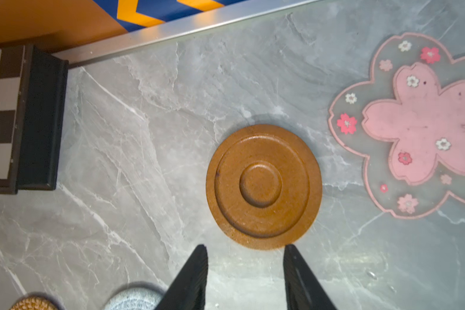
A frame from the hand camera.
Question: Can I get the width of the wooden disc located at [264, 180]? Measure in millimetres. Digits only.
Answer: 109

